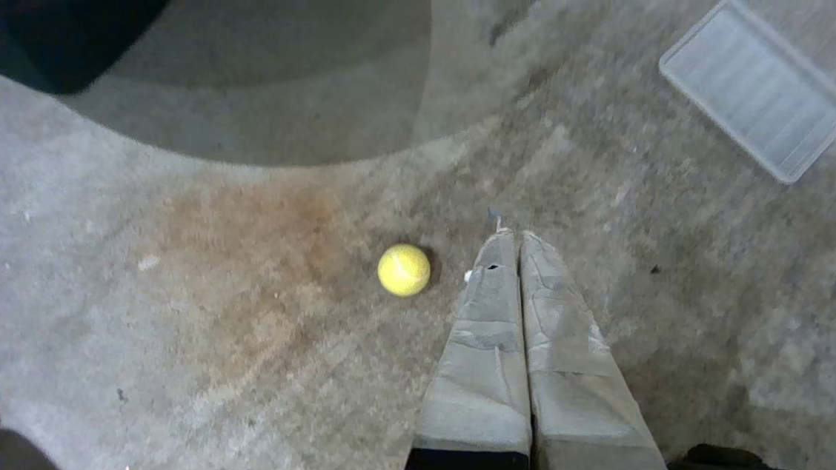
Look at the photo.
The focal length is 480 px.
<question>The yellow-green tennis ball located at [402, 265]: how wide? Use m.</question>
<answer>approx. 0.066 meters</answer>
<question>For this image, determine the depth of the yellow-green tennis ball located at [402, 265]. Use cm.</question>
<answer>approx. 59.5 centimeters</answer>
